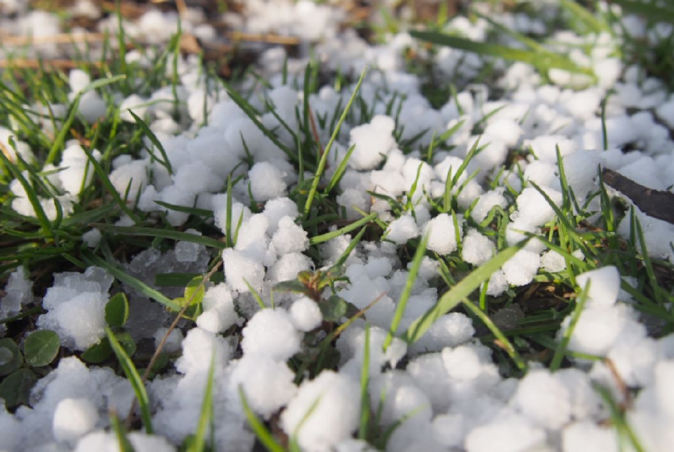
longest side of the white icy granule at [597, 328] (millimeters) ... 14
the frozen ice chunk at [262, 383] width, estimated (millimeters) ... 13
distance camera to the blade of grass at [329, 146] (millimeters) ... 181
